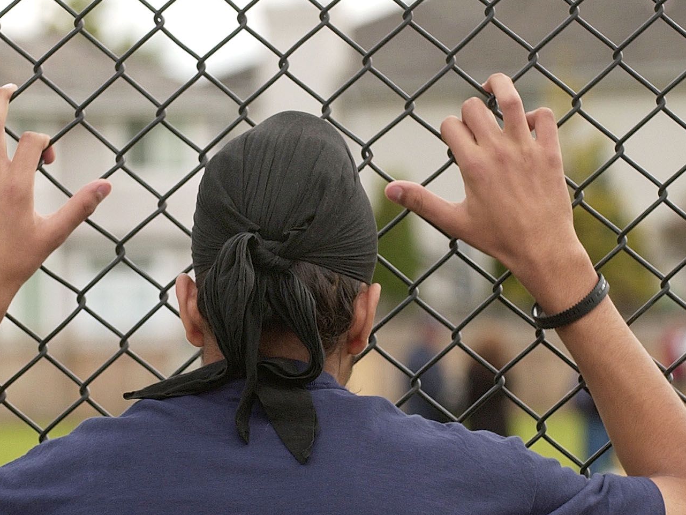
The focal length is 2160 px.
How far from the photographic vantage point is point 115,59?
160 inches

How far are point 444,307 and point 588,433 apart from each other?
38646 millimetres

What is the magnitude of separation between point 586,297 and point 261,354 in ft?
1.90

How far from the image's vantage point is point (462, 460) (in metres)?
2.75

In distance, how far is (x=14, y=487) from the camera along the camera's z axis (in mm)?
2716

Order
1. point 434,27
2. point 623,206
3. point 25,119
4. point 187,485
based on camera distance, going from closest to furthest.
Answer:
point 187,485, point 25,119, point 623,206, point 434,27

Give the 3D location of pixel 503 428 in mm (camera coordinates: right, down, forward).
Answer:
(1507, 1613, 20298)

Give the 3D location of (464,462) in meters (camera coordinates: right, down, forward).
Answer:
(0.15, 0.26, 2.75)

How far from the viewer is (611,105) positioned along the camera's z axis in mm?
59403

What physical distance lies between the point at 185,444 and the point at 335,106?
142 ft

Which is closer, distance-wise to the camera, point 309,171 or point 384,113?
point 309,171

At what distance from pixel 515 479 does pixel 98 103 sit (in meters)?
50.4

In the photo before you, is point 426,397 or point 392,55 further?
point 392,55

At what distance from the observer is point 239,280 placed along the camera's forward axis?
8.79 ft

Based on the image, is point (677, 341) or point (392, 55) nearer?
point (677, 341)

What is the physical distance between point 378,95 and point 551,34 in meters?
51.3

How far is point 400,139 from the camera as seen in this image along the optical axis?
56.6m

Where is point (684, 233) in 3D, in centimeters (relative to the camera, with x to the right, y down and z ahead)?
(925, -65, 5851)

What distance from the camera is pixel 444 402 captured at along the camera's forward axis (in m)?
25.2

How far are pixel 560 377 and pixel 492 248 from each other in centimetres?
4776

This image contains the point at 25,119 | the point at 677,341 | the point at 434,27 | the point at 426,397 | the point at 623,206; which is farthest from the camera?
the point at 434,27

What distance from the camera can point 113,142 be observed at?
5558 centimetres

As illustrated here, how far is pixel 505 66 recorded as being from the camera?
62.7m
